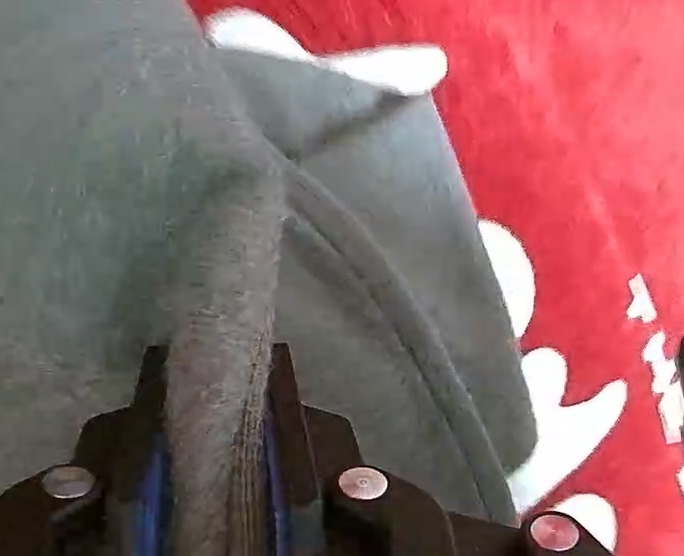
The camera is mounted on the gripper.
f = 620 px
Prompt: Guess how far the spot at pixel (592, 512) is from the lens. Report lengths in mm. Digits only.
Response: 273

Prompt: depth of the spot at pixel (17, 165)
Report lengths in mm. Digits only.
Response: 125

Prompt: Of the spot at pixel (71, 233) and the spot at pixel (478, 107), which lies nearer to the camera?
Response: spot at pixel (71, 233)

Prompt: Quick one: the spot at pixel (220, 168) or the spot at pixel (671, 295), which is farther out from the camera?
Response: spot at pixel (671, 295)

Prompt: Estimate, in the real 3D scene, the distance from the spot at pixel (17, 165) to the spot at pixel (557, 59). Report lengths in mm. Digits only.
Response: 291

